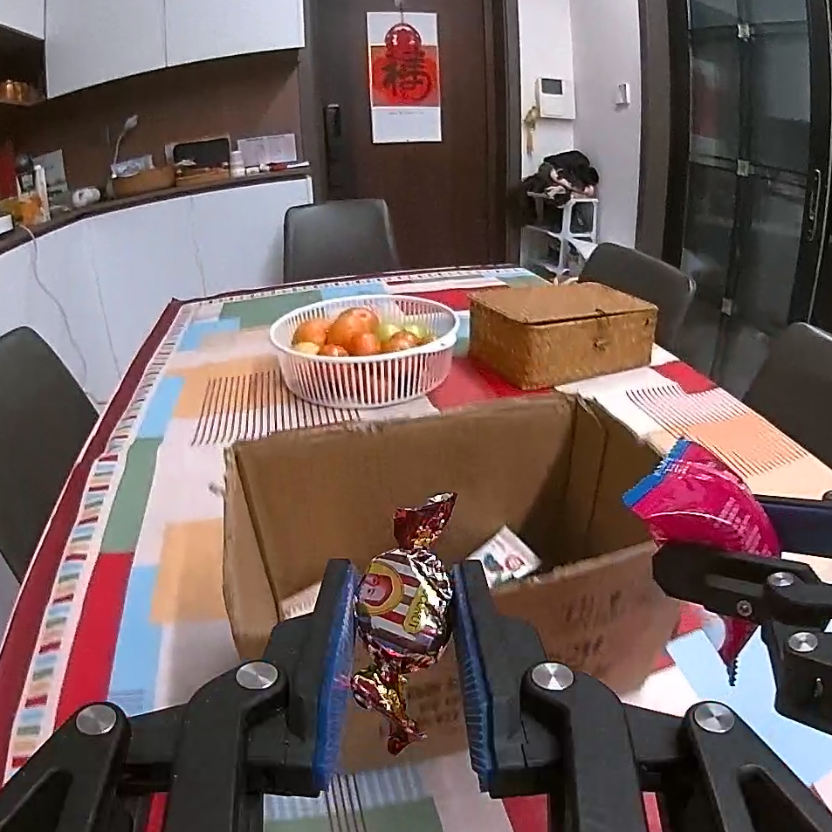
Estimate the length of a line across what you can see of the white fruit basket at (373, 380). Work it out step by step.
Actual size ~ 22.0 cm
Edge pixels: (278, 356), (454, 347)
Apparent size = sqrt((454 - 278)**2 + (356 - 347)**2) = 176 px
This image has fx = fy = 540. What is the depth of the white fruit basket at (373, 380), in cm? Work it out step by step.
Distance from the camera = focal length * actual size / apparent size = 540 * 22.0 / 176 = 67.5 cm
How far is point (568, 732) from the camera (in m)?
0.065
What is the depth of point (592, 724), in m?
0.066
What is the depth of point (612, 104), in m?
1.827
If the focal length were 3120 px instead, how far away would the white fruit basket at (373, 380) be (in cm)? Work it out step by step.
Distance from the camera = focal length * actual size / apparent size = 3120 * 22.0 / 176 = 390.0 cm
